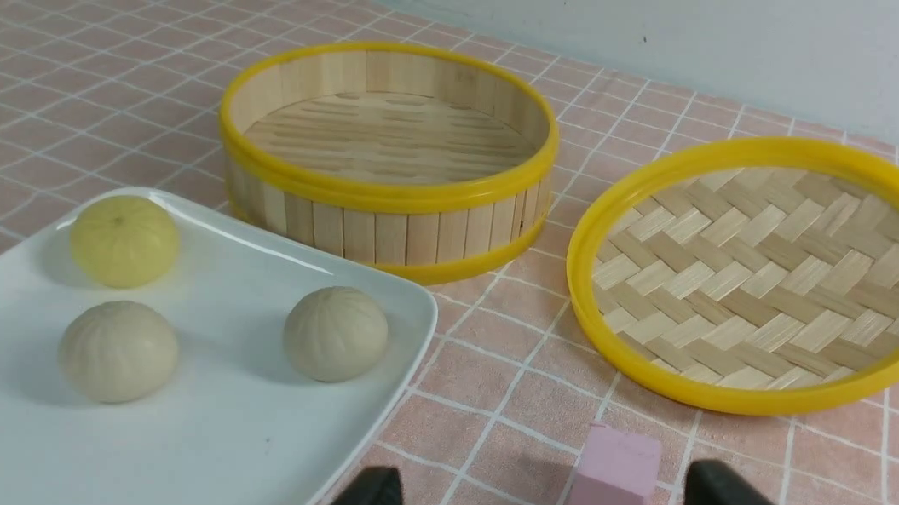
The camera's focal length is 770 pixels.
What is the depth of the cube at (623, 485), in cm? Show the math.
Physical size ~ 3.4 cm
Opposite edges: (575, 472), (652, 494)
Size in the image = sqrt((652 - 575)**2 + (494 - 472)**2) = 80 px
Depth = focal length * physical size / size in the image = 770 * 3.4 / 80 = 32.7 cm
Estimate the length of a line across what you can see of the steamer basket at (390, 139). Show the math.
Physical size ~ 22.3 cm
Opposite edges: (224, 96), (549, 204)
Size in the image = sqrt((549 - 224)**2 + (204 - 96)**2) = 342 px
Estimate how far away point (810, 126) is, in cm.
73.0
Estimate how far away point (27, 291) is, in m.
0.427
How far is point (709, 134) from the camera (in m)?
0.695
